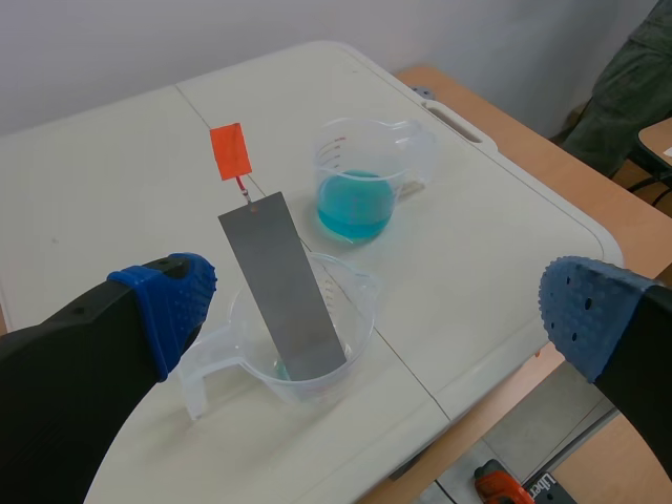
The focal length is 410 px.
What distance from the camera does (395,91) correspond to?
574mm

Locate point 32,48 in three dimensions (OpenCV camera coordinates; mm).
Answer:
(-419, -289, 557)

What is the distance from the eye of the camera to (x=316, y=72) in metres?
0.596

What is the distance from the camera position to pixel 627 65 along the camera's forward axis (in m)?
0.953

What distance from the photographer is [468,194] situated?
0.456 m

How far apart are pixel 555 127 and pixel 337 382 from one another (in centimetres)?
165.5

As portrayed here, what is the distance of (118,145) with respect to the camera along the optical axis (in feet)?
1.604

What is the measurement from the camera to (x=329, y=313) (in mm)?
298

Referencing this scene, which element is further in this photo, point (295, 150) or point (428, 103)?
point (428, 103)

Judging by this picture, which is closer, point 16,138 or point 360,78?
point 16,138

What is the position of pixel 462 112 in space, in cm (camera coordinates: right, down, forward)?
(27.3, -32.8, 91.3)

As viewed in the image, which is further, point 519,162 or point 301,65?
point 519,162

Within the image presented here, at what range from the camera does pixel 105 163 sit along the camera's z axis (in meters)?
0.471

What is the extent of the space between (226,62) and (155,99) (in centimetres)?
22.5

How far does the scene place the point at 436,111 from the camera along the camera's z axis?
56.2 cm

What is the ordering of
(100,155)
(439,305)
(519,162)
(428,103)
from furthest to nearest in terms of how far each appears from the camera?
(519,162) → (428,103) → (100,155) → (439,305)

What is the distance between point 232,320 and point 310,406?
0.099 m

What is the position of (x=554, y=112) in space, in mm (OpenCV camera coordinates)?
(790, -542, 1501)

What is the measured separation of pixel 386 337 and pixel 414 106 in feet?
1.137

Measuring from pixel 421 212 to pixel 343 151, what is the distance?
0.341 ft

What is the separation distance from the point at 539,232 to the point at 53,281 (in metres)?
0.473

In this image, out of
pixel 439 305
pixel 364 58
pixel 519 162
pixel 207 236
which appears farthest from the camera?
pixel 519 162

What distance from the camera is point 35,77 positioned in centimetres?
58.0
